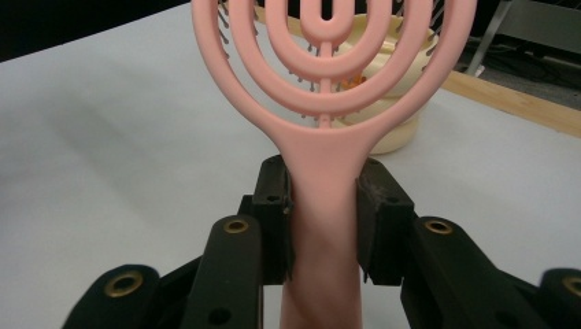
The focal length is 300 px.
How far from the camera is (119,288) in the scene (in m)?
0.056

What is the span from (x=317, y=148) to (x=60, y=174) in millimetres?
287

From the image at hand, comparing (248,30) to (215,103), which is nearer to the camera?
(248,30)

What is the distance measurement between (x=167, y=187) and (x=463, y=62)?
1.850 meters

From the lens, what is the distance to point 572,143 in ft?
0.979

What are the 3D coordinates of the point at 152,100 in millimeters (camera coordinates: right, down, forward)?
(-158, -73, 342)

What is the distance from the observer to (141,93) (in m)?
0.352

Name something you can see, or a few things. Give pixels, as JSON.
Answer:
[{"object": "pink hairbrush", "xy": [322, 88]}]

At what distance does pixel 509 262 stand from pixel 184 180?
0.260 metres

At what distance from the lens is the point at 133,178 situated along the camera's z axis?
262 mm

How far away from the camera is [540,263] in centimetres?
21.0

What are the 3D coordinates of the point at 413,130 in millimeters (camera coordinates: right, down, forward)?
(114, -31, 276)

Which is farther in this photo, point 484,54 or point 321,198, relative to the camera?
point 484,54

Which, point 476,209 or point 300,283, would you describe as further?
point 476,209

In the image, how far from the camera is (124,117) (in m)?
0.322

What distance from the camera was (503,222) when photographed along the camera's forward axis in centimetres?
23.3

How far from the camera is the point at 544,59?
165.9cm

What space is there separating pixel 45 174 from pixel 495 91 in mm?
523
